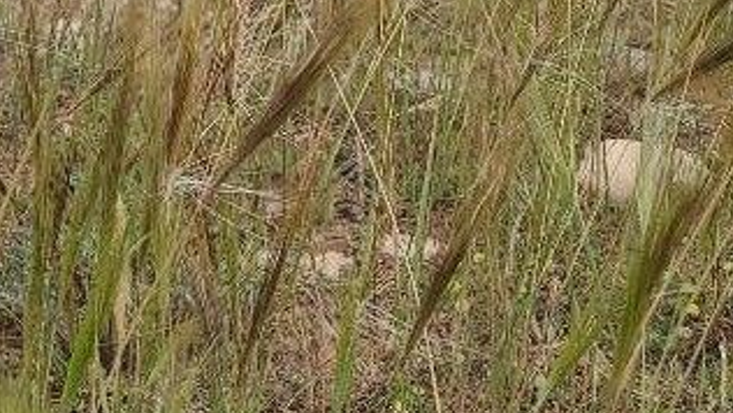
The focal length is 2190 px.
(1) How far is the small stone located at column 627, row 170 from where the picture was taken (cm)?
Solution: 176.4 centimeters
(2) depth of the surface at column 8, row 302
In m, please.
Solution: 1.667 meters
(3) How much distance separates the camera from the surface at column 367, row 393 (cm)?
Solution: 161.7 centimeters
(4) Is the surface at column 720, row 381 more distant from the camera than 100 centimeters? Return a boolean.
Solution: true
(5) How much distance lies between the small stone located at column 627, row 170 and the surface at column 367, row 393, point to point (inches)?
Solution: 11.9 inches
